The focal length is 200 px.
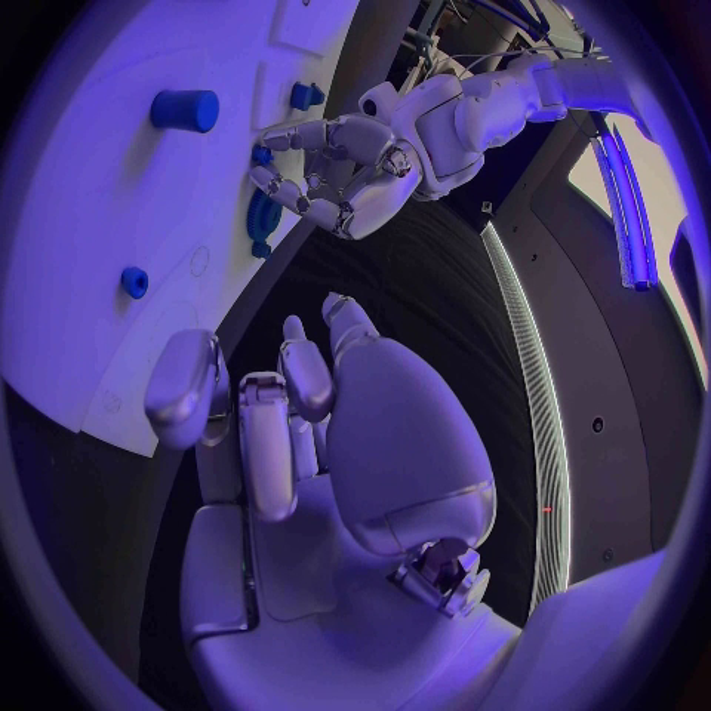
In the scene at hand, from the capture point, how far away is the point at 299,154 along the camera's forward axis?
223 mm

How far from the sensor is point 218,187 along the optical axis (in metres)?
0.12

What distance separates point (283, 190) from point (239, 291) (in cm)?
13.5

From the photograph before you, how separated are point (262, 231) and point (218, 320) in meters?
0.10

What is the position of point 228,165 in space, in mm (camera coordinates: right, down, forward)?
(-102, -129, 121)

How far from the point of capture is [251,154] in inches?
5.50

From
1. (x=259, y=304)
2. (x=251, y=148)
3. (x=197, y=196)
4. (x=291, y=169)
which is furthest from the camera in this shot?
(x=259, y=304)

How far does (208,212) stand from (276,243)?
180 millimetres

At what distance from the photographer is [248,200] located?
173mm

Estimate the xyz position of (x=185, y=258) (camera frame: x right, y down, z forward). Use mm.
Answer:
(-133, -63, 123)

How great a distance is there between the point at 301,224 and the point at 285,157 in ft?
0.65

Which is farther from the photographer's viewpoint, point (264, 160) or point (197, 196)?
point (264, 160)

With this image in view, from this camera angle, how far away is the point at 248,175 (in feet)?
0.50

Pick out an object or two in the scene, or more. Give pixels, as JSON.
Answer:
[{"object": "blue cylinder", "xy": [182, 111]}]

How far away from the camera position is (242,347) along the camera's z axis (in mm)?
314

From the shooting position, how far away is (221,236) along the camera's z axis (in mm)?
158

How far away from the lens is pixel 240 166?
13.6cm
